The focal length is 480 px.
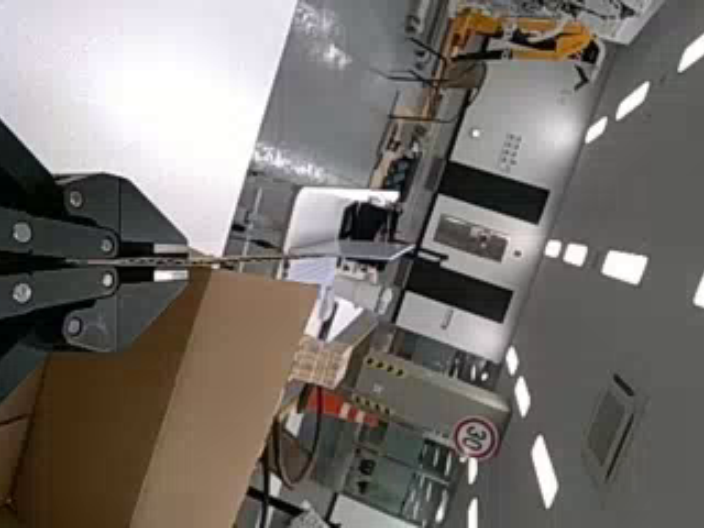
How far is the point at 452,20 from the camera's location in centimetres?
541.0

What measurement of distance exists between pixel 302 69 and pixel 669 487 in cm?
328.9

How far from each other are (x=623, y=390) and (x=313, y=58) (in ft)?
11.514

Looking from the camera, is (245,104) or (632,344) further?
(632,344)

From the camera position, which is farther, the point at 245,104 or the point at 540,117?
the point at 540,117

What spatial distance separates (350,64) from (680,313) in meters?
3.001

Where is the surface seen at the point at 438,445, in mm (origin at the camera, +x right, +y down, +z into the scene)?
(1988, 4137, 10731)

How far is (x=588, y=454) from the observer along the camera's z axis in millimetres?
4059

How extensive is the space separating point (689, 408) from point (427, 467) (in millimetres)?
8687

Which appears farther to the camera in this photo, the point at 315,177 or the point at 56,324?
the point at 315,177

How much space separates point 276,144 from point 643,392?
3.274m

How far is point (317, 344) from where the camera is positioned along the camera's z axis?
4.352ft

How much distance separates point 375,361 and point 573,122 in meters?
6.121

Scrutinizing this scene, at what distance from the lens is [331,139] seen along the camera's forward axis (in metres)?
3.333

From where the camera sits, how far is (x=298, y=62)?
2536 mm

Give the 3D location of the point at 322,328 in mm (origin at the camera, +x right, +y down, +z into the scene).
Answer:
(-95, 213, 1577)

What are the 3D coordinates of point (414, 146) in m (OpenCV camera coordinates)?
(0.756, -1.411, 5.658)

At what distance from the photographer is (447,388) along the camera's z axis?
7.969 m

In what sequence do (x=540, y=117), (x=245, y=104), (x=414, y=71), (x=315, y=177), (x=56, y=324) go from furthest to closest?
(x=540, y=117) → (x=414, y=71) → (x=315, y=177) → (x=245, y=104) → (x=56, y=324)

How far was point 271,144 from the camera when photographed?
2.617 m

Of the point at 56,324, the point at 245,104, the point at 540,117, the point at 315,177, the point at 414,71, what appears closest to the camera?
the point at 56,324

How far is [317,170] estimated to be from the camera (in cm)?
330.4

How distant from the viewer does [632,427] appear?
350.8cm
